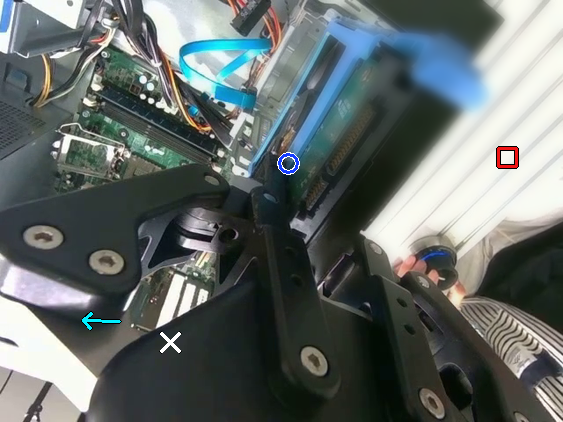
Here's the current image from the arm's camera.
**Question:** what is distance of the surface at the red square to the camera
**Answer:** 0.435 meters

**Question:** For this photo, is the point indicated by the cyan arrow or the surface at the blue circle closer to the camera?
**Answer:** the point indicated by the cyan arrow

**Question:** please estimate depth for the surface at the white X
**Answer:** 0.062 meters

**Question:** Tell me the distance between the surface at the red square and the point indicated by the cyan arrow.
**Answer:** 0.499 meters

